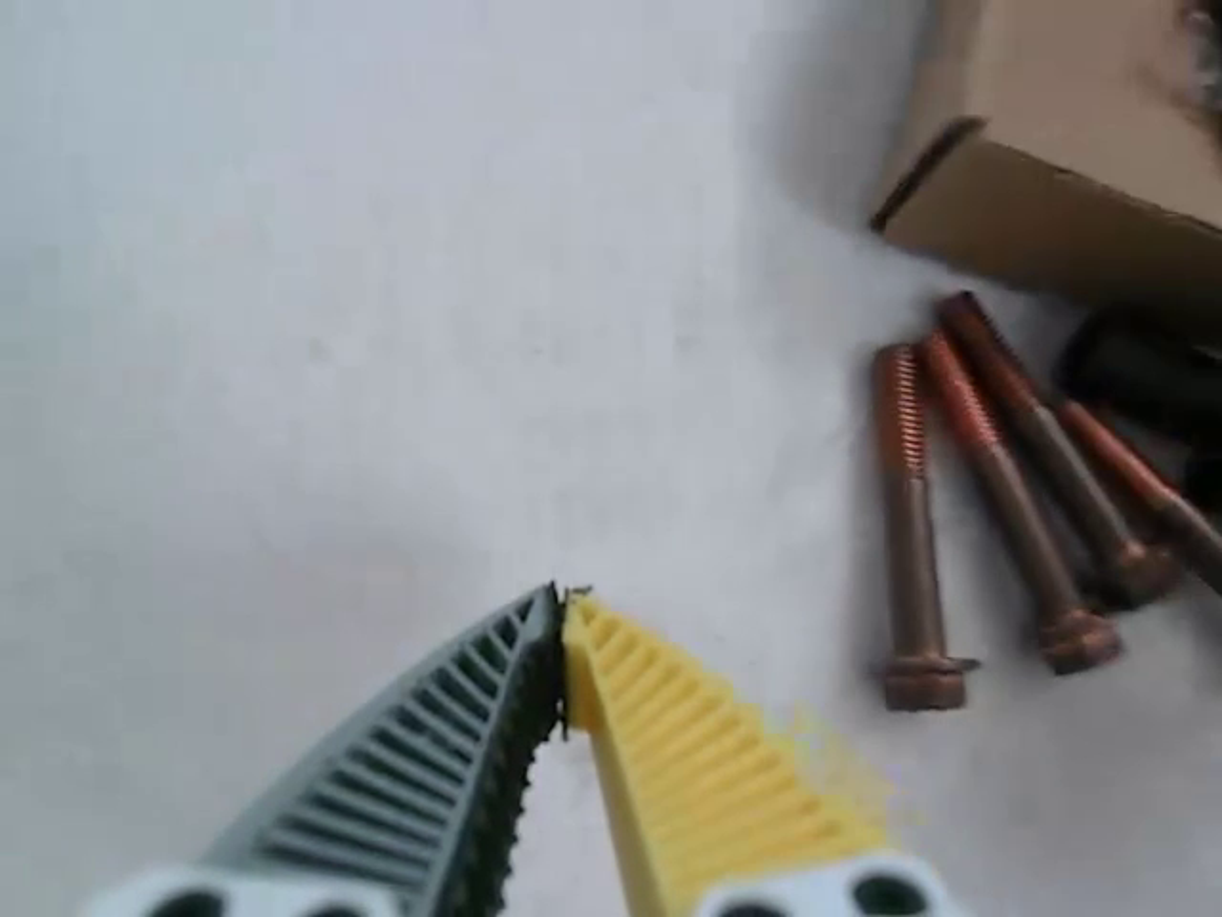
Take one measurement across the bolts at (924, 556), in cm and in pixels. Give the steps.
Actual span ≈ 6.7 cm
Edge pixels: (920, 391), (929, 708)
Span in pixels = sqrt((929 - 920)^2 + (708 - 391)^2) = 317 px
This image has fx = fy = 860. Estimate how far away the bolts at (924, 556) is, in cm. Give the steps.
Distance = focal length * actual span / span in pixels = 860 * 6.7 / 317 = 18.2 cm
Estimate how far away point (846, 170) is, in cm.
19.7
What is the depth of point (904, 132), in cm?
19.7
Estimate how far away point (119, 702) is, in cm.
16.9
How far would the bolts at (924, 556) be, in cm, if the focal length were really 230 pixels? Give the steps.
Distance = focal length * actual span / span in pixels = 230 * 6.7 / 317 = 4.9 cm
